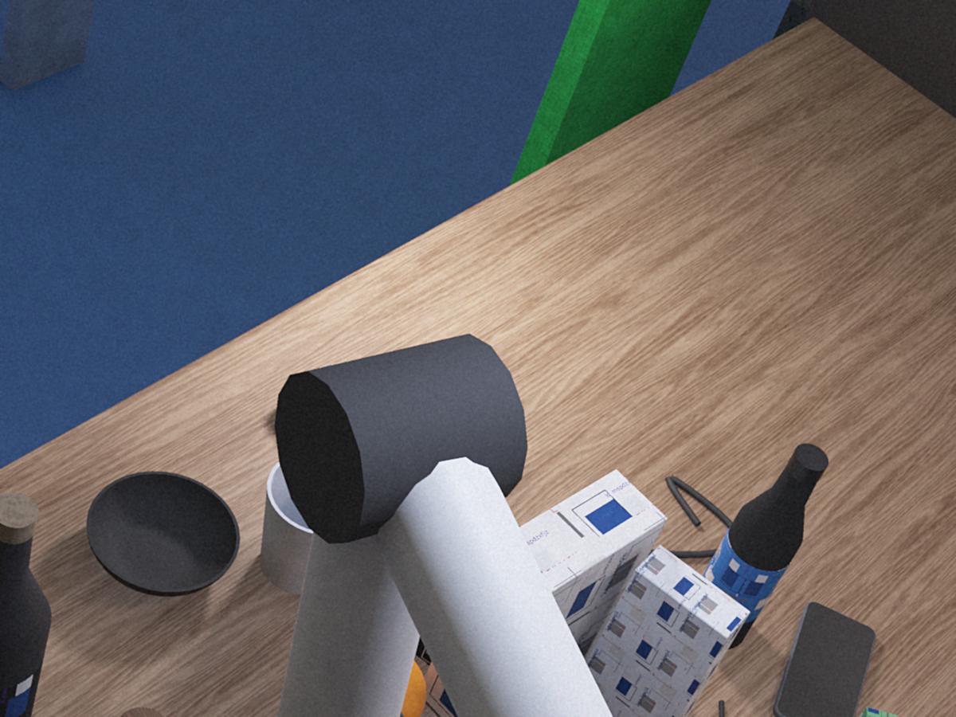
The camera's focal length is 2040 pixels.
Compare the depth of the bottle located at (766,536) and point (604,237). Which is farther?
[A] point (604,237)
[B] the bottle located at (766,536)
[A] point (604,237)
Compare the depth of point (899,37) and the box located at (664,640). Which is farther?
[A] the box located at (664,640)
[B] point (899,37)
[B] point (899,37)
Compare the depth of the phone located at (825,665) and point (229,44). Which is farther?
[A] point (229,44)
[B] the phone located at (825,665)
[A] point (229,44)
